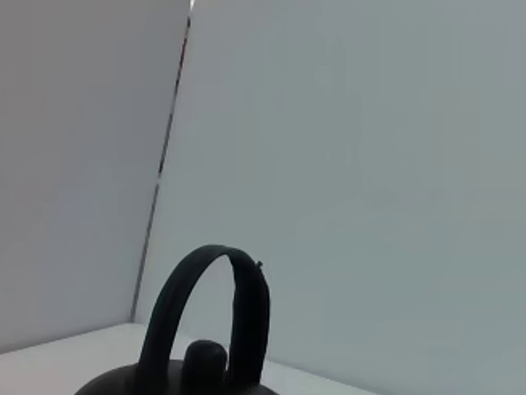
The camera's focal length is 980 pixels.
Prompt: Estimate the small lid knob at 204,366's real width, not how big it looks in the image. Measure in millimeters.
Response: 20 millimeters

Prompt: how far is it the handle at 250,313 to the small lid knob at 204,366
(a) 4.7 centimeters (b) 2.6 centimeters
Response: a

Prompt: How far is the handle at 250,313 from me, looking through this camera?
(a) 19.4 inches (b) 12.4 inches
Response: a

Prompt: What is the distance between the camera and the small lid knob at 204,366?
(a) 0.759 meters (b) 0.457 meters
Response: b

